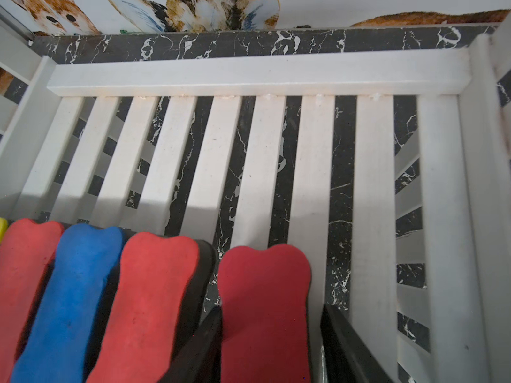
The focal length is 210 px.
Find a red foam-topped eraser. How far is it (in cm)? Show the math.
Location: (264, 280)
Edges: (222, 313), (306, 313)
Size in pixels = 306 - 222 = 84 px
Real size: about 3.1 cm
Depth = focal length * real size / size in pixels = 210 * 3.1 / 84 = 7.8 cm
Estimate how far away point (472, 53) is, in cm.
11.0
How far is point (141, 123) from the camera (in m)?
0.147
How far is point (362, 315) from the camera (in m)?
0.094
